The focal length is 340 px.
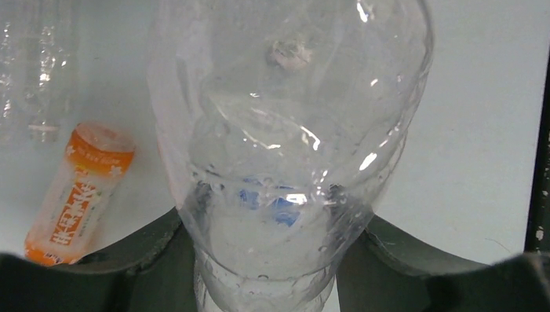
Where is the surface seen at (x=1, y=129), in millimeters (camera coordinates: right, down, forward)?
(-335, -33, 412)

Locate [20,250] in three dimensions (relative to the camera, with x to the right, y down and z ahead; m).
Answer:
(-0.366, 0.135, 0.486)

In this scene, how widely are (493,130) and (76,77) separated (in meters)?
0.464

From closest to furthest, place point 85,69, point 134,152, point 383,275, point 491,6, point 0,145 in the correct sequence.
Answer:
point 383,275 < point 491,6 < point 134,152 < point 85,69 < point 0,145

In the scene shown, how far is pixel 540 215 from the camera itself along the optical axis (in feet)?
0.835

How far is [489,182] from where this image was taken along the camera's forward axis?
267mm

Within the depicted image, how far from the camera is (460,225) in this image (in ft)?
0.904

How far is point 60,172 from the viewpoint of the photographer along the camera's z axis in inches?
14.27

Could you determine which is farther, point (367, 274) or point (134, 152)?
point (134, 152)

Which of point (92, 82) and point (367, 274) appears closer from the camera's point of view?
point (367, 274)

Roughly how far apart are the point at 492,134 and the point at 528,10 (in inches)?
3.87

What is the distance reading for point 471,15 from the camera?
0.878 ft

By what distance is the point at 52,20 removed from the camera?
1.340 feet

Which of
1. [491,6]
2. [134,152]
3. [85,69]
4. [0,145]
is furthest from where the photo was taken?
[0,145]

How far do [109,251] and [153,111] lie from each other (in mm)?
329

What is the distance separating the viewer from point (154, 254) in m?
0.078

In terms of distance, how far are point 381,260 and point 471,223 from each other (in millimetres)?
245

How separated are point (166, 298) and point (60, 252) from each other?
0.380 meters

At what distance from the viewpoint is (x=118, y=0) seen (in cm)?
40.2

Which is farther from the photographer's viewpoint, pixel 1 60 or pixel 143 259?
pixel 1 60

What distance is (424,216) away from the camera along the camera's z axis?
0.937 feet

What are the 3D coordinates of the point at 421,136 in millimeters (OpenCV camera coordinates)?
(125, -17, 284)

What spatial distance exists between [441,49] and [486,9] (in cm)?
4.4
